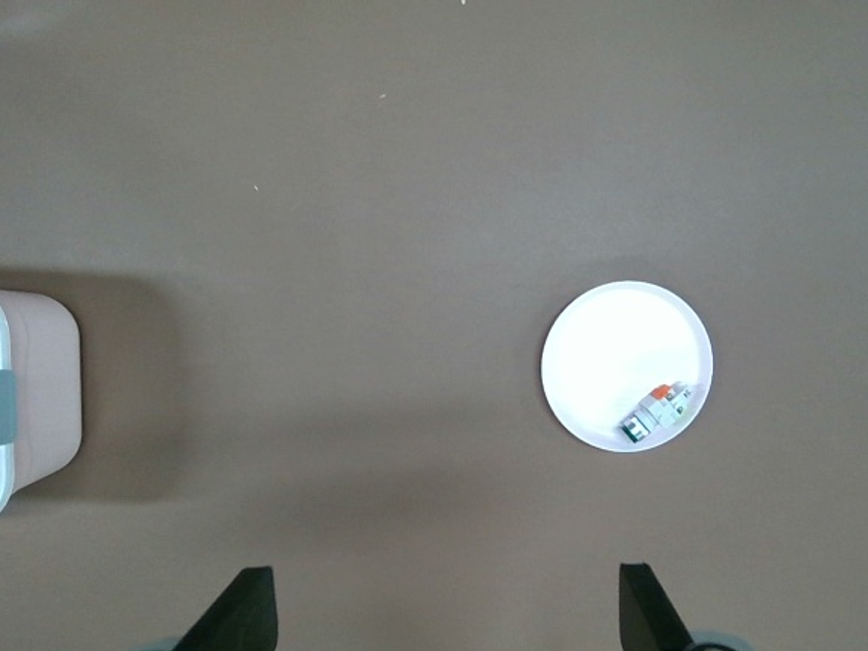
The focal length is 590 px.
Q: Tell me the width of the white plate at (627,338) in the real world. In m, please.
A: 0.184 m.
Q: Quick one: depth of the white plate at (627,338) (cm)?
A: 63.4 cm.
